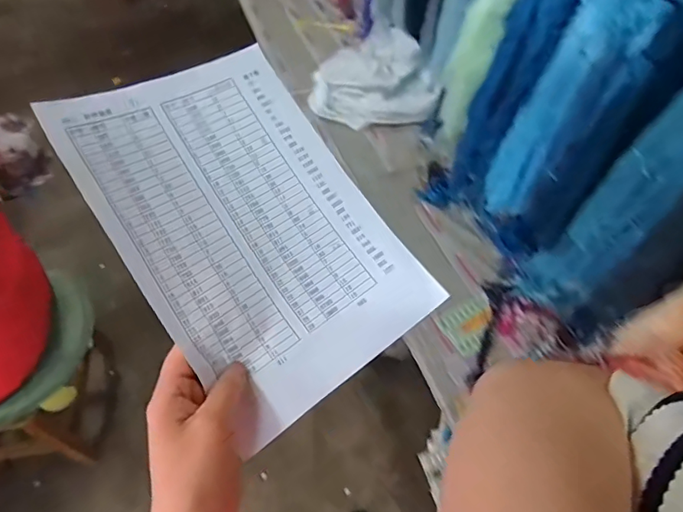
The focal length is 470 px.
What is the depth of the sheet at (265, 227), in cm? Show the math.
Endpoints: (35, 102), (260, 451)
Real size ≈ 34.1 cm
Size in pixels = √((260 − 35)² + (451 − 102)²) = 415 px
Depth = focal length × real size / size in pixels = 470 × 34.1 / 415 = 38.6 cm
